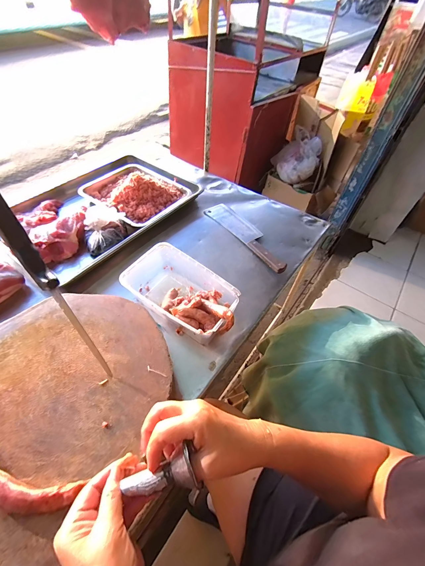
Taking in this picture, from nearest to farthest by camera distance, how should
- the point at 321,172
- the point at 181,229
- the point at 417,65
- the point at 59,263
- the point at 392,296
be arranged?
1. the point at 59,263
2. the point at 181,229
3. the point at 417,65
4. the point at 392,296
5. the point at 321,172

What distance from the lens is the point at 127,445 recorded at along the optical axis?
360mm

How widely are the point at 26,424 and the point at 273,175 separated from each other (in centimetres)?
178.2

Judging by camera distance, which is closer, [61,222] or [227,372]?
[61,222]

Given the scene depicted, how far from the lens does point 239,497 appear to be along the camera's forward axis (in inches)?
18.56

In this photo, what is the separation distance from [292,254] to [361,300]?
0.974 metres

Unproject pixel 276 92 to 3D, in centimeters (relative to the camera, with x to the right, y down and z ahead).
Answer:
(37.4, -111.2, 150.7)

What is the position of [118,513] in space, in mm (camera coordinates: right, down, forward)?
(-92, 228, 256)

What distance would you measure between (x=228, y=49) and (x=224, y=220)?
1762mm

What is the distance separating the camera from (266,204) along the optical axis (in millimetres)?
924

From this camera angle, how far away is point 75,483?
32.6 centimetres

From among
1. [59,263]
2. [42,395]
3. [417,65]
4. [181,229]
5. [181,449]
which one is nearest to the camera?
[181,449]

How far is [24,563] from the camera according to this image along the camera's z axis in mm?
285

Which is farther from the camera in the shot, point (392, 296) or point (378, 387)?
point (392, 296)

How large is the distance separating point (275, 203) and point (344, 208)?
809mm

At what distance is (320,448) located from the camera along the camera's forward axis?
0.321 metres

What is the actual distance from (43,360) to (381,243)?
6.390 ft

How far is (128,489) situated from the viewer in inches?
10.72

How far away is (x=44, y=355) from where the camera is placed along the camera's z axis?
44.3 centimetres

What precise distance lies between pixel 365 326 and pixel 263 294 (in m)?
0.274

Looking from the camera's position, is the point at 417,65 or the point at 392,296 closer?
the point at 417,65

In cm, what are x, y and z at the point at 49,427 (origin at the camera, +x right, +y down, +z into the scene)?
(-23.5, 20.9, 37.3)

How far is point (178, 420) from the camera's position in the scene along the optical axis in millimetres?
280
